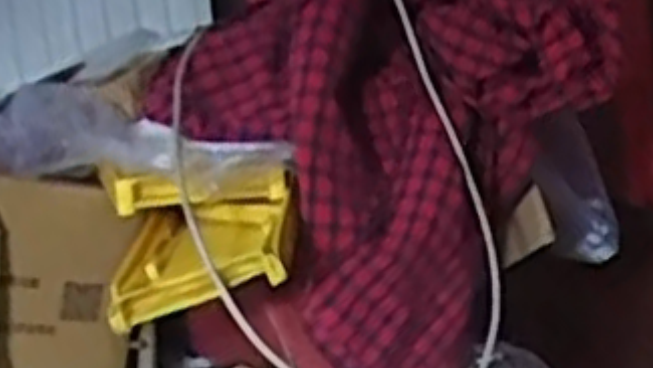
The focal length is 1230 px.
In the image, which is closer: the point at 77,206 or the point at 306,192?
the point at 306,192

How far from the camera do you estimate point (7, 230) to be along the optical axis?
81.0 cm

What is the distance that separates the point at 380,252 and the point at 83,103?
24.3 centimetres

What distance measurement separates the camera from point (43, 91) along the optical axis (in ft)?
2.99

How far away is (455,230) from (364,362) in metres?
0.10

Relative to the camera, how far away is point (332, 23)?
787mm

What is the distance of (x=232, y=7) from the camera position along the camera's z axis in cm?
149.6

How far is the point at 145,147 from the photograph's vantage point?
0.84 m

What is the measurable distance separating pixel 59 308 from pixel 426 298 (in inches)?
9.90

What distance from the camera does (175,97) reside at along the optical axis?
0.83 m

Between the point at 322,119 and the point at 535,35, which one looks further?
the point at 535,35

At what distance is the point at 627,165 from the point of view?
57.99 inches

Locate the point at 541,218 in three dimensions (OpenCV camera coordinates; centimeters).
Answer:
(16.2, 2.6, 92.4)

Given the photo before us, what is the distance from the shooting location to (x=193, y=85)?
841mm

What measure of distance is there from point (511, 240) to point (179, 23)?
0.62 meters

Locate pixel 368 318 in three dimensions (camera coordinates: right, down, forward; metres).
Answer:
(0.026, 0.083, 0.750)

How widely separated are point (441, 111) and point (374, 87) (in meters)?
0.05

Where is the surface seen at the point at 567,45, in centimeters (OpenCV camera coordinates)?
(16.0, -9.2, 81.5)

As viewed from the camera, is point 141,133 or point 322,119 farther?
point 141,133

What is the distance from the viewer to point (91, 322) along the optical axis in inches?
33.48

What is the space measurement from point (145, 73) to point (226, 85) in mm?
60
